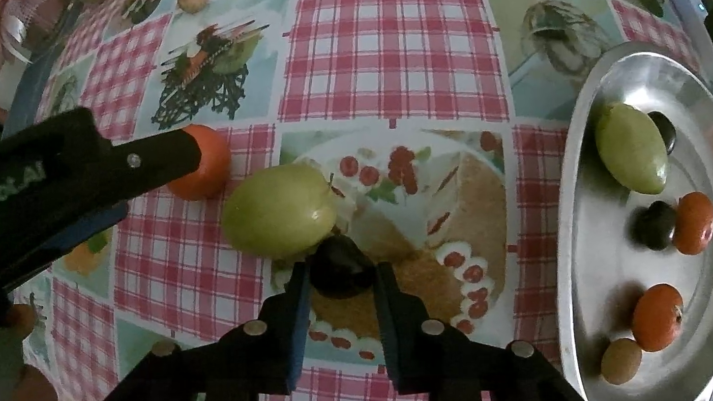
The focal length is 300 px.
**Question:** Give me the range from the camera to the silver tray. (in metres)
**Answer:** Its depth is about 0.11 meters.

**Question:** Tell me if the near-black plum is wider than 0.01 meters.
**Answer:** Yep

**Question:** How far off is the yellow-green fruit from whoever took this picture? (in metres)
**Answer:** Its depth is about 0.11 meters.

